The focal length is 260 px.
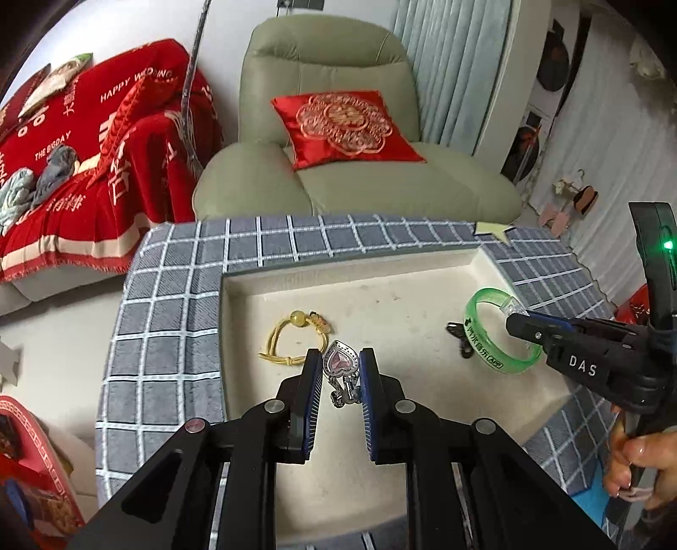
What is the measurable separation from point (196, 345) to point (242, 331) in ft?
0.147

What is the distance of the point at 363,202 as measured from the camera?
0.559 meters

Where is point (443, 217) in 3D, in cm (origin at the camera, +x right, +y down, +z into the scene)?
(25.5, -18.0, 60.4)

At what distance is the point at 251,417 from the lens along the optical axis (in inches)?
2.63

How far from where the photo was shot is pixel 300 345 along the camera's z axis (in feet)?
0.680

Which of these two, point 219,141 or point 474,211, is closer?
point 474,211

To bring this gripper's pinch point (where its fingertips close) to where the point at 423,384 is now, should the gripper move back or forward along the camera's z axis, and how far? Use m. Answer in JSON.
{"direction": "forward", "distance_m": 0.067}

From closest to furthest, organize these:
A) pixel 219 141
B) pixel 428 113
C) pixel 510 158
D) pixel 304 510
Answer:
pixel 304 510
pixel 428 113
pixel 219 141
pixel 510 158

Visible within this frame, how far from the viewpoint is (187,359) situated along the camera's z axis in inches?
7.31

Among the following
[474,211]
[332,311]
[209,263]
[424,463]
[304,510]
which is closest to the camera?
[424,463]

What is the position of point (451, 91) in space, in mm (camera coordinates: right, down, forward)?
(476, -860, 818)

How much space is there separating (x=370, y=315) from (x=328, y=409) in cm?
9.4

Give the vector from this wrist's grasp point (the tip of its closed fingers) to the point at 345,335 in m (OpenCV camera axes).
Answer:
(0.004, 0.004, 0.089)

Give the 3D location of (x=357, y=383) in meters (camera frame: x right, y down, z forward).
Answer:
(0.008, 0.044, 0.118)

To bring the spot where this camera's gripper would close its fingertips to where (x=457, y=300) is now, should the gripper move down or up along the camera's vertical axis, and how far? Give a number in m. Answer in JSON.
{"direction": "up", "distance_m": 0.023}

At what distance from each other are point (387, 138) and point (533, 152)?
149.6 centimetres

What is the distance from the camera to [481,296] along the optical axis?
193mm

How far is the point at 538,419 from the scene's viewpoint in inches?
6.96

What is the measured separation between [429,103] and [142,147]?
1163mm

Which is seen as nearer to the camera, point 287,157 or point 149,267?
point 149,267

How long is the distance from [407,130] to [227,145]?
96.8 centimetres

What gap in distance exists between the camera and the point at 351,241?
31.1 cm

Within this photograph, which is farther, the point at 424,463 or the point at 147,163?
the point at 147,163

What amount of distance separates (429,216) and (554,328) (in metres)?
0.507

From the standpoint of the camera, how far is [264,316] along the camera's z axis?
22.0 centimetres

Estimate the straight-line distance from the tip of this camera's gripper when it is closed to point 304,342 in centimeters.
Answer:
8.5

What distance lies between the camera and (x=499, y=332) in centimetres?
24.3
